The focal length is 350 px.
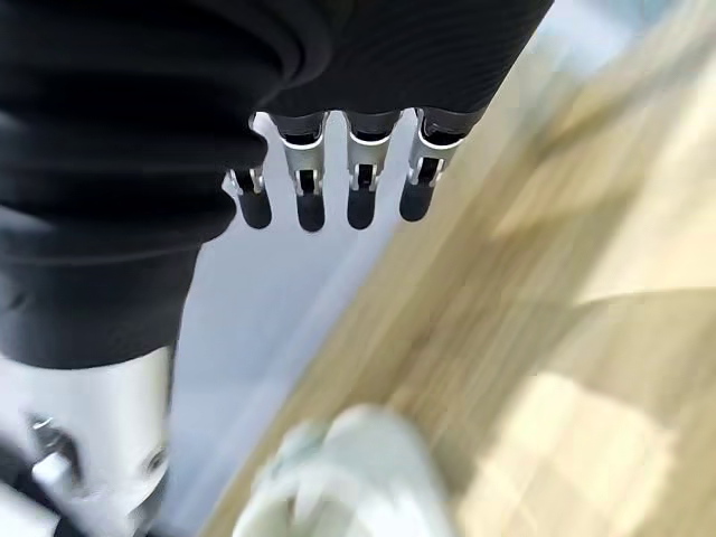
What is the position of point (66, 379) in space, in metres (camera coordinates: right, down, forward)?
(-0.053, 0.018, 0.069)

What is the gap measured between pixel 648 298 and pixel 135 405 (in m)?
0.192

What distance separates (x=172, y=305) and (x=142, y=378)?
1.9 cm

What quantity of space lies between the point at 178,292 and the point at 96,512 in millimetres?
94

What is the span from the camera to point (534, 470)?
0.487 ft

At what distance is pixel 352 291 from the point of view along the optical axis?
1.582 feet

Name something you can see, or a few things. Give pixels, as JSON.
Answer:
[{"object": "pale slipper", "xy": [347, 470]}]

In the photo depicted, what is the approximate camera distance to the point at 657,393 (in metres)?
0.125

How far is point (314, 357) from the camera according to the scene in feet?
1.616

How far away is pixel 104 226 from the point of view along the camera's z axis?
0.052 meters

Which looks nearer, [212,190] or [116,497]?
[212,190]

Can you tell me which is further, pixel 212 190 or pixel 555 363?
pixel 555 363

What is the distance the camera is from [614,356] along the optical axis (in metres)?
0.148

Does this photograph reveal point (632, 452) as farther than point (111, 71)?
Yes

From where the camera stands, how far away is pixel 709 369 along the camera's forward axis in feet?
0.374

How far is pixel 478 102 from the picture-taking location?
0.265 feet

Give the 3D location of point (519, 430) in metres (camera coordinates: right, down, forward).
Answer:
(0.084, 0.068, 0.167)

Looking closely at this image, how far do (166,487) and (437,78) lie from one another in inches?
5.82
